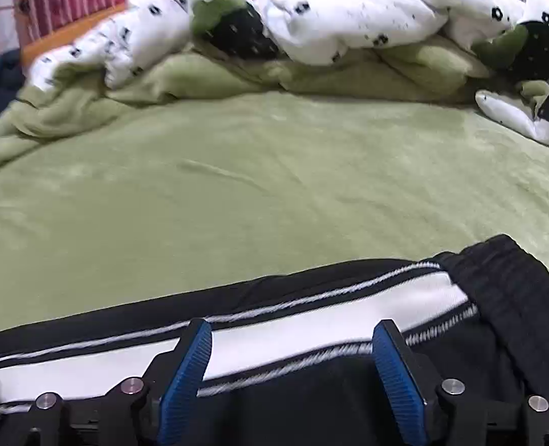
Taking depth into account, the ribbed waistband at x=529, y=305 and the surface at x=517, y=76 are 21 inches apart.
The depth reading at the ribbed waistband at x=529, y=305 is 5 inches.
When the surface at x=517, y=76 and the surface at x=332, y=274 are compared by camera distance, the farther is the surface at x=517, y=76.
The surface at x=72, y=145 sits 20 inches from the camera.
